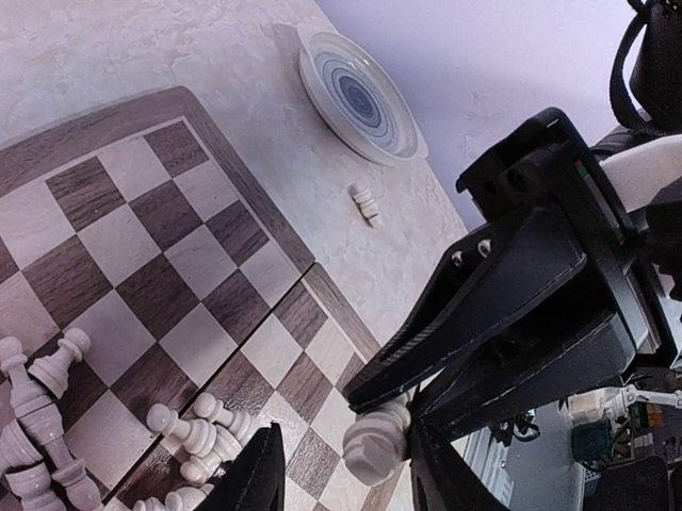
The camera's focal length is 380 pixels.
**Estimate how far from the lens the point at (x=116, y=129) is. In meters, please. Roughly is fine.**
That's 0.16 m.

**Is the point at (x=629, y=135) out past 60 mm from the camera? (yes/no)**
yes

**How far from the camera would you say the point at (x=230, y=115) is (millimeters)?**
About 265 mm from the camera.

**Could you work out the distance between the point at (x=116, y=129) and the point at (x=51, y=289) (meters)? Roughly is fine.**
The distance is about 0.09 m.

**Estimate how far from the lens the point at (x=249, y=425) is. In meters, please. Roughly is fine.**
I'd estimate 0.15 m.

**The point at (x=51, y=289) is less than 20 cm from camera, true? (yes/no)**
yes

